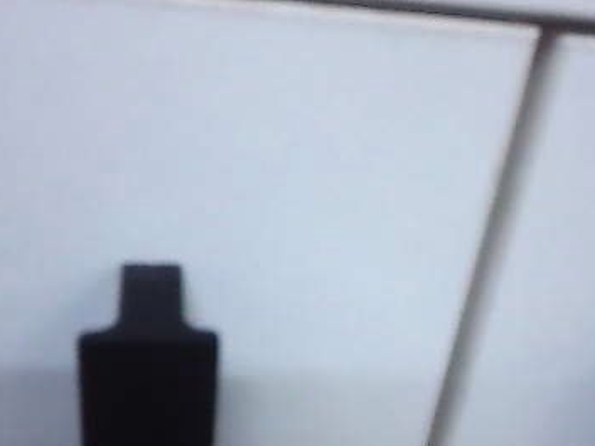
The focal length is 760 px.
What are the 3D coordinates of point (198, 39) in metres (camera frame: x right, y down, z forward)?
(-0.009, -0.016, 0.069)

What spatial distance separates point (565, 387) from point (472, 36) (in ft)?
0.150

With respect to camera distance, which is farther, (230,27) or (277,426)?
(277,426)

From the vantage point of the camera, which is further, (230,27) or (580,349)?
(580,349)

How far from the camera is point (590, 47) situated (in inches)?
2.88

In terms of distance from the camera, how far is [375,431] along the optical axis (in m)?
0.092

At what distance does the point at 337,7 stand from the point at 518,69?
0.73 inches

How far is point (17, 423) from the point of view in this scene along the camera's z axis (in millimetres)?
84

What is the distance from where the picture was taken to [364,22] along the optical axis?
70mm

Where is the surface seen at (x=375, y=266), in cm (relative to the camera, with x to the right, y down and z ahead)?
(0.8, 0.5, 8.2)

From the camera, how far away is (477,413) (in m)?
0.093

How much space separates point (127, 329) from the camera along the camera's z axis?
66mm

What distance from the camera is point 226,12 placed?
0.224 ft

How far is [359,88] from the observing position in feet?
0.238

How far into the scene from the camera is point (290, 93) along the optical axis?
72 mm

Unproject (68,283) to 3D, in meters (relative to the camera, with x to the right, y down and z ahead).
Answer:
(-0.023, 0.006, 0.078)

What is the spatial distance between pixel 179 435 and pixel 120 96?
0.031 meters

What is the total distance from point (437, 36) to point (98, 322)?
0.044 m

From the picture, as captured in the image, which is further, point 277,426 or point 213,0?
point 277,426

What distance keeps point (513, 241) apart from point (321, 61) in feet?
0.096
